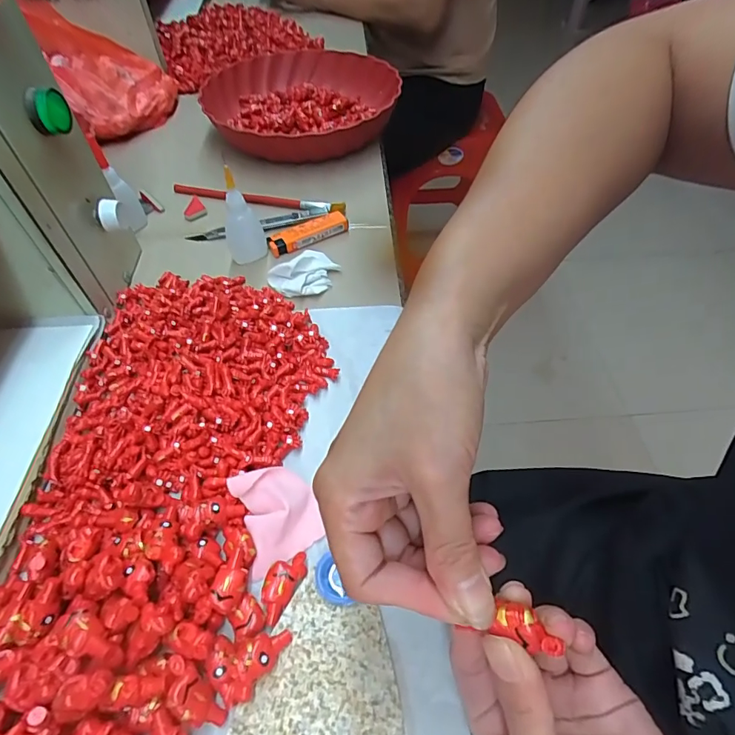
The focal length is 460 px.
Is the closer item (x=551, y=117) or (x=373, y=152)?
(x=551, y=117)

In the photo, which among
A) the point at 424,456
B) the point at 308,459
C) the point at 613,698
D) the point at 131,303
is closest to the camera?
the point at 424,456

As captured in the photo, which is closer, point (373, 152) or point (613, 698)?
point (613, 698)

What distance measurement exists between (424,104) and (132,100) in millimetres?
658

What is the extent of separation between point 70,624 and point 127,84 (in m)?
0.62

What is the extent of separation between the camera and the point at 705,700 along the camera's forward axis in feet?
0.67

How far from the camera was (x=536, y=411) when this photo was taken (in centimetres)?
116.4

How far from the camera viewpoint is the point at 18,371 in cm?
33.1

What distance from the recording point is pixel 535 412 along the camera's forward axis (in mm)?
1166

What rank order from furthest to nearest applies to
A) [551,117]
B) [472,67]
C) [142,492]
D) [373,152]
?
1. [472,67]
2. [373,152]
3. [142,492]
4. [551,117]

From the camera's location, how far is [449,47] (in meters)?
0.89

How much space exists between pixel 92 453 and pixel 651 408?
1.23 metres

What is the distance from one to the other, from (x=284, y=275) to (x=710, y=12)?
1.042 feet

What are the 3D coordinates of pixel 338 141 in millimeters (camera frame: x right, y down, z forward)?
(-32, -248, 504)

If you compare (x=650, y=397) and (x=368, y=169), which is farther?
(x=650, y=397)

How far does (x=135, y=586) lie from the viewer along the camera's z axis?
0.765 feet

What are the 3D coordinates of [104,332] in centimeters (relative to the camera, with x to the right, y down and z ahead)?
(-20.9, -2.8, 36.6)

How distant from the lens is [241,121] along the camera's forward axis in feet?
1.90

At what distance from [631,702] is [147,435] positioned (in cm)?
28.8

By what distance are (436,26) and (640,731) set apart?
99.8 cm

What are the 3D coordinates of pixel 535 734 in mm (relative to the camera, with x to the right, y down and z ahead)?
(59, 128, 161)

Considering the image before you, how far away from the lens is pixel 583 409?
1167 mm

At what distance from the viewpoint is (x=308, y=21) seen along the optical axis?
82.4 cm
